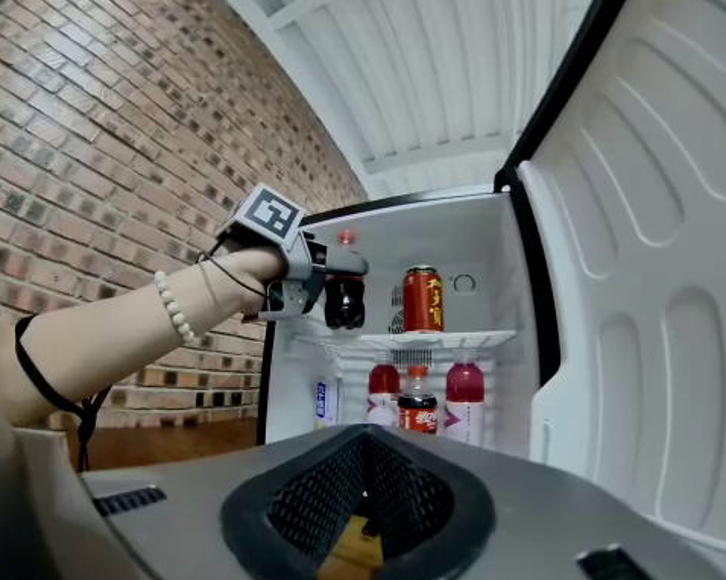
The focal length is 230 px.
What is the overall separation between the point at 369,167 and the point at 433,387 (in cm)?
208.8

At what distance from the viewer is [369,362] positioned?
1.576 ft

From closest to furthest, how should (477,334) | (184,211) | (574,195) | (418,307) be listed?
(574,195) < (477,334) < (418,307) < (184,211)

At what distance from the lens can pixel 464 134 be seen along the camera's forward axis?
1639 mm

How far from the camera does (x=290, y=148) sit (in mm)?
1039

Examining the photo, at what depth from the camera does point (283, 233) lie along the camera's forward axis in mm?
248

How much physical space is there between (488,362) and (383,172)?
2027 mm

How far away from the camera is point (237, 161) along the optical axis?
0.766m

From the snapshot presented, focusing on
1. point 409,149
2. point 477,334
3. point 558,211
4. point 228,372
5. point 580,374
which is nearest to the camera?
point 580,374

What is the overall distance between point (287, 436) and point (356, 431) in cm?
32.0

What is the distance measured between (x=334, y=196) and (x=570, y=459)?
152.7 centimetres

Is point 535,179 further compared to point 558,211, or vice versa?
point 535,179

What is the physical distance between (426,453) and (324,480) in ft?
0.134

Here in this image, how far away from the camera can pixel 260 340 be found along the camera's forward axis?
81.9 centimetres

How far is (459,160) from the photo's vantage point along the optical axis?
1.790 meters

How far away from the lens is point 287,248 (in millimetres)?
247

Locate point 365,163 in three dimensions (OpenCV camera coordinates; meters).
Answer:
(0.014, -1.191, 2.042)

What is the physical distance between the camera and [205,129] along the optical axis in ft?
2.080

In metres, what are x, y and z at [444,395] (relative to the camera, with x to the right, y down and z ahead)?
(0.162, 0.208, 0.409)

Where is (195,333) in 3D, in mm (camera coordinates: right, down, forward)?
(-175, 41, 207)

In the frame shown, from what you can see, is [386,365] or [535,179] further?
[386,365]

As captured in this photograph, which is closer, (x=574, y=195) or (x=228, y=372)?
(x=574, y=195)

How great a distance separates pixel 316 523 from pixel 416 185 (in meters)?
2.499
